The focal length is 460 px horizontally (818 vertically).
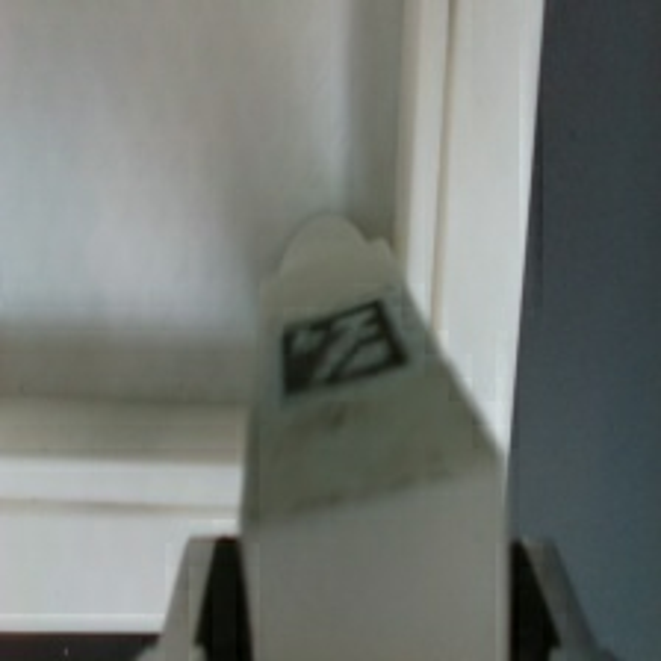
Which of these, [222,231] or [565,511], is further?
[565,511]

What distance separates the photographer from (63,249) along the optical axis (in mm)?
133

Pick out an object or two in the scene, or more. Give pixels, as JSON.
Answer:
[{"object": "leg", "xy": [361, 444]}]

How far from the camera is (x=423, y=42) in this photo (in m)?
0.11

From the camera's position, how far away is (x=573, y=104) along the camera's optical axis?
0.14 m

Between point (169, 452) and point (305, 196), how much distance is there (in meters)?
0.05

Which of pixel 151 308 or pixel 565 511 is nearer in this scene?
pixel 151 308

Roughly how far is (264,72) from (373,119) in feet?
0.10

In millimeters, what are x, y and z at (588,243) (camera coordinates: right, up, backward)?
(79, 14, -146)

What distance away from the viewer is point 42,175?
13.0cm

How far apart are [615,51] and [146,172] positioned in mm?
137

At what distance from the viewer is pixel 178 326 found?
0.14m

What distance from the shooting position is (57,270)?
13.3 centimetres

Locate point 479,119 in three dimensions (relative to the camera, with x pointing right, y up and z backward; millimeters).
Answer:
(34, 27, -110)

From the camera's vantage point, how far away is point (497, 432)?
0.402 feet

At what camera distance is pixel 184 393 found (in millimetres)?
141
